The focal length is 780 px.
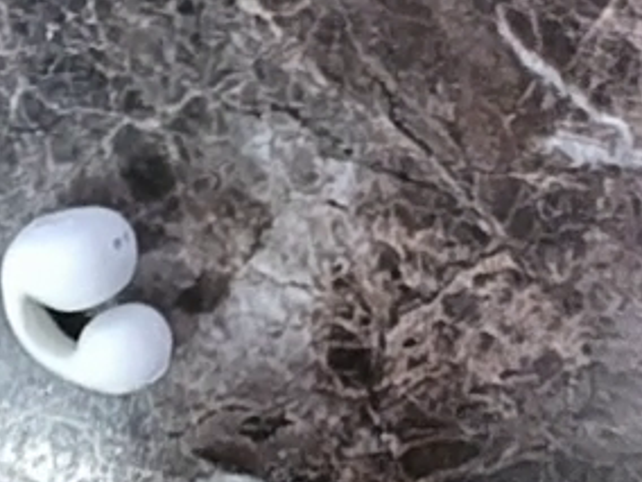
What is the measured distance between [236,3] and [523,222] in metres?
0.05

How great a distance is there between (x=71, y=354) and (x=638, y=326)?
0.271ft

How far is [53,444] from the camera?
4.46 inches

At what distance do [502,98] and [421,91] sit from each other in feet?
0.04

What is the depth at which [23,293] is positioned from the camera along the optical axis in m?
0.10

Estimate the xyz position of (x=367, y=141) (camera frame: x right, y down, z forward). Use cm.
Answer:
(0.6, -1.3, 10.5)

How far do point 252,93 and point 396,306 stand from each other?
0.04 metres

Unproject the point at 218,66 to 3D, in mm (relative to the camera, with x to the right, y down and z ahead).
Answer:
(-14, -24, 103)

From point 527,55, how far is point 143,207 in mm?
58

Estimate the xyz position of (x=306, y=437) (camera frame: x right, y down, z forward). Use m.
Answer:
(-0.002, 0.029, 0.113)

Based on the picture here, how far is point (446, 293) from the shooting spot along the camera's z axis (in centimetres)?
10.9

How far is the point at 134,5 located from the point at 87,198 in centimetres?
2.8

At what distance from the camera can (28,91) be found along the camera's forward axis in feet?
0.34

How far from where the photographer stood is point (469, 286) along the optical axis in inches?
4.30

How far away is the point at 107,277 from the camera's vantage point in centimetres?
9.7

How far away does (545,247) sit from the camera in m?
0.11

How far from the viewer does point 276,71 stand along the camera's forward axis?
0.10 m

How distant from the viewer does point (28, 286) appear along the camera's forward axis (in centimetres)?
9.8
